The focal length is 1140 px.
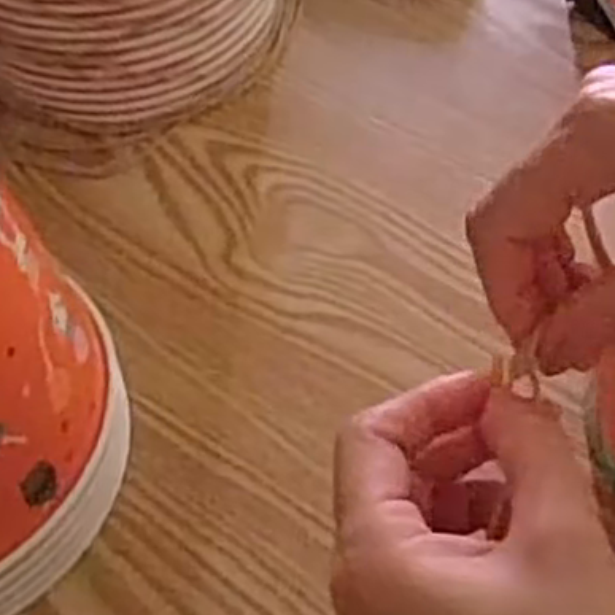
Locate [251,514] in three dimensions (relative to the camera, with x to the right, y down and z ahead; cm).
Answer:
(-2.1, 7.9, 44.4)

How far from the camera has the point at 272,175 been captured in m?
0.540

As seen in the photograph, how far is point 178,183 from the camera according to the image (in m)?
0.543

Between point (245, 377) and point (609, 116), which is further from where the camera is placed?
point (245, 377)

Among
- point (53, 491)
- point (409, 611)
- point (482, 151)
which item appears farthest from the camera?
point (482, 151)

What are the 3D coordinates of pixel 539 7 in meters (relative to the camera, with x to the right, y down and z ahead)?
(0.123, -0.160, 0.595)

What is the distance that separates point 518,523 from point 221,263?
27.9cm

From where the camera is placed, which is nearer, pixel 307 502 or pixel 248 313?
pixel 307 502

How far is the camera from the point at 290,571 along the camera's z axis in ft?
1.407

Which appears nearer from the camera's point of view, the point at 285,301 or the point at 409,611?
the point at 409,611

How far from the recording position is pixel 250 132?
1.827 feet

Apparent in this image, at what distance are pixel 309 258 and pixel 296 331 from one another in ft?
0.129

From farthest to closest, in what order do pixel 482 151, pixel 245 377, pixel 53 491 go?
pixel 482 151
pixel 245 377
pixel 53 491

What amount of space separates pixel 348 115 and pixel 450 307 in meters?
0.124

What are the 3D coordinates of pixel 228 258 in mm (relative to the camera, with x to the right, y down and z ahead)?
(-35, -22, 516)

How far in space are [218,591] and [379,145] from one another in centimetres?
23.0

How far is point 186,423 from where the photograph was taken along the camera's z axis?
1.538ft

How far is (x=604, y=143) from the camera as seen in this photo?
0.285 meters

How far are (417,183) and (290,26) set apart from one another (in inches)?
4.87

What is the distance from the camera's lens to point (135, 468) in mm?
458

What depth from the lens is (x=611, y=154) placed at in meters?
0.286

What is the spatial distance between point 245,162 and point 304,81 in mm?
60

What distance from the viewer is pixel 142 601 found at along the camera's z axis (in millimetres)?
428
